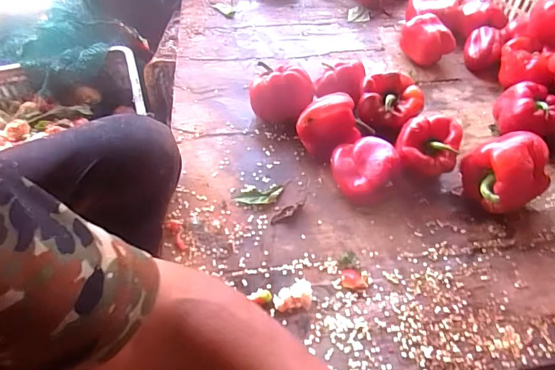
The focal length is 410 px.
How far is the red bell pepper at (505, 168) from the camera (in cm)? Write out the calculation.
Edges: (459, 172), (548, 172)
True size ~ 12.1 cm
Size in the image = 548 - 459 = 89 px
Depth = focal length * true size / size in the image = 410 * 12.1 / 89 = 55.7 cm
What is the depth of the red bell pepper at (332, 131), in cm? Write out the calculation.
Edges: (300, 140), (354, 103)
True size ~ 10.0 cm
Size in the image = sqrt((354 - 300)**2 + (140 - 103)**2) = 65 px
Depth = focal length * true size / size in the image = 410 * 10.0 / 65 = 63.1 cm
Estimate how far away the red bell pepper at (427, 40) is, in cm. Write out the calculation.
Edges: (407, 20), (438, 62)
True size ~ 10.1 cm
Size in the image = sqrt((438 - 407)**2 + (62 - 20)**2) = 52 px
Depth = focal length * true size / size in the image = 410 * 10.1 / 52 = 79.6 cm
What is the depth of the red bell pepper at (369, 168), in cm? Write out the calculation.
Edges: (330, 167), (399, 167)
True size ~ 9.6 cm
Size in the image = 399 - 330 = 69 px
Depth = focal length * true size / size in the image = 410 * 9.6 / 69 = 57.0 cm
